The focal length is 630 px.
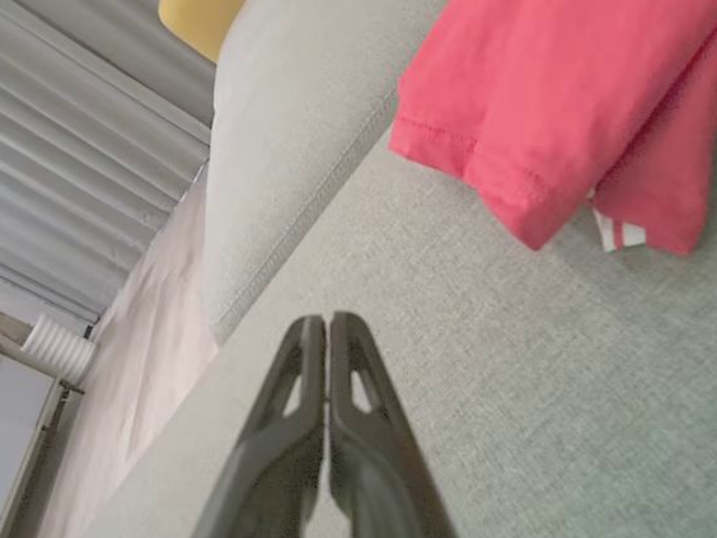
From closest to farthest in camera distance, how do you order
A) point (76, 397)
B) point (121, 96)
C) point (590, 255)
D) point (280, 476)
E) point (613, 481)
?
point (280, 476) < point (613, 481) < point (590, 255) < point (76, 397) < point (121, 96)

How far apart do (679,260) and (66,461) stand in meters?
2.858

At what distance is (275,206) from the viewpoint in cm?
66.2

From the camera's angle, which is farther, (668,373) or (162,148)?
(162,148)

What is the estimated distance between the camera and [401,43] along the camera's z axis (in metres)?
0.611

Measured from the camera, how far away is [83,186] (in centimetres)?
366.6

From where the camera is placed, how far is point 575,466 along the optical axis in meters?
0.170

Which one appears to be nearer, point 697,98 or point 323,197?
point 697,98

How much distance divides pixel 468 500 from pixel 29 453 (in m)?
2.872

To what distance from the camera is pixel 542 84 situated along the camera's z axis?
19.9cm

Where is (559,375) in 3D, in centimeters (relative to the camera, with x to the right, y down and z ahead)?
(6.0, 3.2, 18.9)

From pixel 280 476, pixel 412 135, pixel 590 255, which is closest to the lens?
pixel 280 476

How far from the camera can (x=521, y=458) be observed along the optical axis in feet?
0.603

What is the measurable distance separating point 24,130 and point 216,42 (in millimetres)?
1536

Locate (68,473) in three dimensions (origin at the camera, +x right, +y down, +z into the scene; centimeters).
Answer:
(-117.7, 83.1, 244.8)

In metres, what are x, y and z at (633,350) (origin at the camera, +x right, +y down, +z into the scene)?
(0.075, 0.022, 0.175)

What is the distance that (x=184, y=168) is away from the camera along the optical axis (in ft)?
12.165

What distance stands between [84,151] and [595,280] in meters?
3.842

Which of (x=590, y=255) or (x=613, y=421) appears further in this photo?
(x=590, y=255)

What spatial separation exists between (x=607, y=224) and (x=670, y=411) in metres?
0.062

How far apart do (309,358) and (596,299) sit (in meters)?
0.129

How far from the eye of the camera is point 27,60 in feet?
10.917

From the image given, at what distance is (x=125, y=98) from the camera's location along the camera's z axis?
348.5 cm
